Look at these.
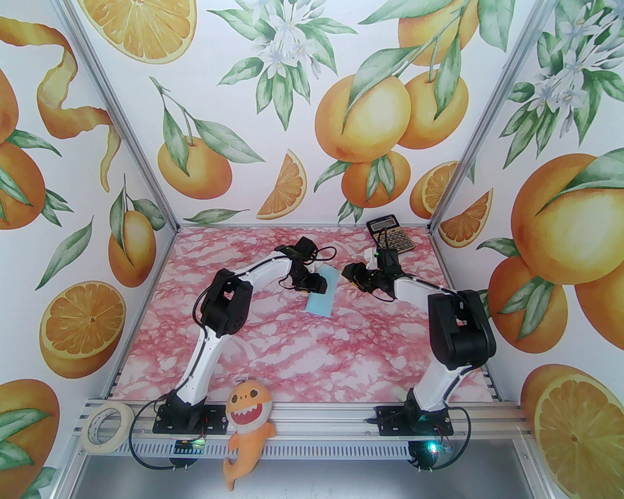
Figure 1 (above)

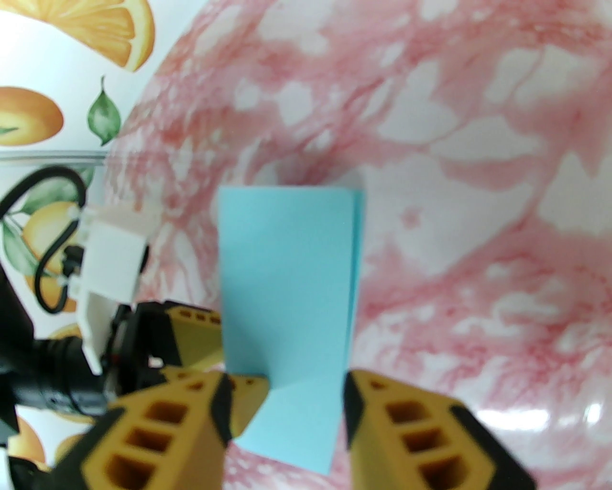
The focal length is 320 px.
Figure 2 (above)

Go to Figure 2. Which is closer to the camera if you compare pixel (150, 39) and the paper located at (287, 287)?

the paper located at (287, 287)

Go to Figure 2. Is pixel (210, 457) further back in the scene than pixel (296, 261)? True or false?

false

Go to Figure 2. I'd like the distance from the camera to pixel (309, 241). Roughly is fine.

16 cm

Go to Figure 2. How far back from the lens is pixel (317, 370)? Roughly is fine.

17 cm

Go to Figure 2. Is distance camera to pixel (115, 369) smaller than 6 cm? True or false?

false

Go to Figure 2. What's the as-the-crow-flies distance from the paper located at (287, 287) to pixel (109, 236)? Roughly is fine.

10 cm

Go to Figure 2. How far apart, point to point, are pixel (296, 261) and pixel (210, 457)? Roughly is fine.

11 cm

